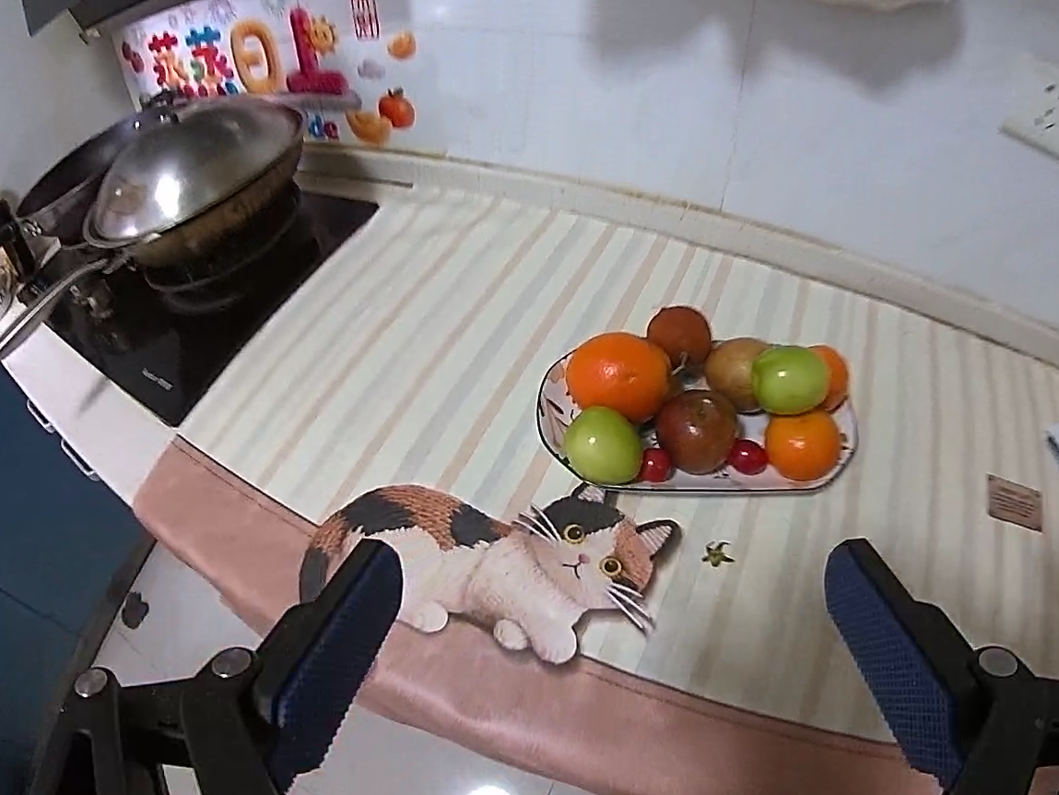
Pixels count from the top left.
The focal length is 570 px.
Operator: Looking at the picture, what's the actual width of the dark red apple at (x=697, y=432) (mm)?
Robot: 61 millimeters
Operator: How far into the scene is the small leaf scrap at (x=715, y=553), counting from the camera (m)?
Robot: 0.416 meters
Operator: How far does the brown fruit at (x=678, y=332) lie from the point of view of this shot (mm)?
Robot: 469 millimeters
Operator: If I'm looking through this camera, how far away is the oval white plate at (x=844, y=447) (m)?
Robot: 0.453 meters
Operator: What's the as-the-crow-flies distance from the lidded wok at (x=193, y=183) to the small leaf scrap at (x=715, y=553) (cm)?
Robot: 63.3 centimeters
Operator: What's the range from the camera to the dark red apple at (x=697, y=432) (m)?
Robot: 0.418 meters
